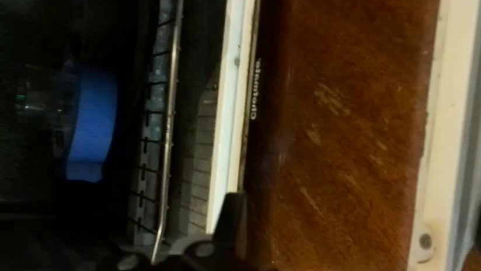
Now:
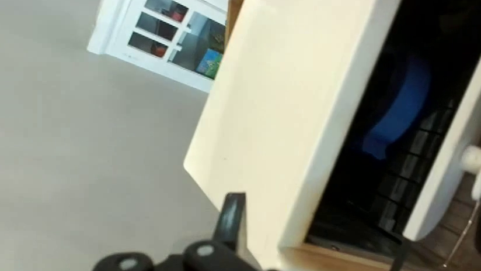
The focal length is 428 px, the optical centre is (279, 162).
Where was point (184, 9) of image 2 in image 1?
hidden
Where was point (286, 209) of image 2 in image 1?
out of view
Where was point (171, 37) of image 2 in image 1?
hidden
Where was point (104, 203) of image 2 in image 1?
out of view
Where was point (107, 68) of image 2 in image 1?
out of view
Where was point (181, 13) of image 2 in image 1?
hidden
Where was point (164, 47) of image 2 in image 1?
hidden
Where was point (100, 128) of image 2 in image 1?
out of view
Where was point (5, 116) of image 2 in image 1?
out of view
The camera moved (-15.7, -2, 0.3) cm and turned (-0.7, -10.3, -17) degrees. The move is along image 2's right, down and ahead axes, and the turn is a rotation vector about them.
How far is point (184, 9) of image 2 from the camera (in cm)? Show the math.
Match in image 1: hidden, so can't triangulate
Depth ~ 211.8 cm
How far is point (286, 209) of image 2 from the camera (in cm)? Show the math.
Match in image 1: out of view, so can't triangulate
Depth ~ 22.6 cm
